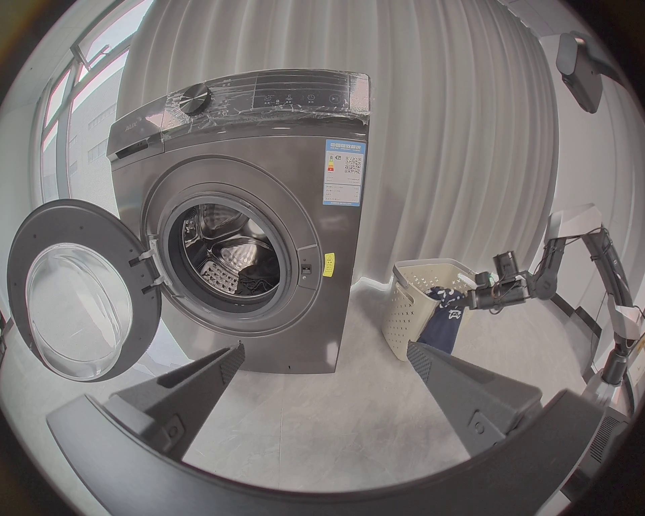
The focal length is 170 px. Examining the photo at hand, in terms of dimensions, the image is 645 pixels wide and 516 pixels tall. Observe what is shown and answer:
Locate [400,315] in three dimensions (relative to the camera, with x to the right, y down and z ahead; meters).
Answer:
(0.292, 0.216, 0.602)

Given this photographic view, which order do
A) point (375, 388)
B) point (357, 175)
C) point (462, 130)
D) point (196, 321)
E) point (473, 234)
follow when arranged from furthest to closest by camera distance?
point (473, 234), point (462, 130), point (375, 388), point (196, 321), point (357, 175)

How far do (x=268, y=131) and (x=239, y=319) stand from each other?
0.44 metres

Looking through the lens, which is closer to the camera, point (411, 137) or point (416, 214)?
point (411, 137)

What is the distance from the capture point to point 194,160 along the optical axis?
0.25 meters

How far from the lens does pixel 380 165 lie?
82.1 centimetres

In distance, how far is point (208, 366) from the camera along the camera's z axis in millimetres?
62

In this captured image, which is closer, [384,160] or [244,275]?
[244,275]

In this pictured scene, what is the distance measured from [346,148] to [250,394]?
75.0 cm

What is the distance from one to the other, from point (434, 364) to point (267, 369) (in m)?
0.64

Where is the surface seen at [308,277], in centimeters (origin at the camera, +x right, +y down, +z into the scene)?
(-3.0, 4.2, 37.2)

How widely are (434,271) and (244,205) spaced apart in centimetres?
80.2

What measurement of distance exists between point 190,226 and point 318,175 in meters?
0.57

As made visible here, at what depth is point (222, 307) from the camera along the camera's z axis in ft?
1.41

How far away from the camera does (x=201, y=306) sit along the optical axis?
1.324 feet

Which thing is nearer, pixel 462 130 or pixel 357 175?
pixel 357 175

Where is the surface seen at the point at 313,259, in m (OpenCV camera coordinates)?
(-0.018, 0.003, 0.352)

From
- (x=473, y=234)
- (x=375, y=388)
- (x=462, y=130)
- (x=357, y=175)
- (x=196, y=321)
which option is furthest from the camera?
(x=473, y=234)

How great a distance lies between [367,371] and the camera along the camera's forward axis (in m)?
0.59

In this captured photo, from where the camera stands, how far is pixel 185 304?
0.41 meters

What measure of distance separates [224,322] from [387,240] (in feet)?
2.94

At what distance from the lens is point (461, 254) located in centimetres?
102.0

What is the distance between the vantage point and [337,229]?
0.32m
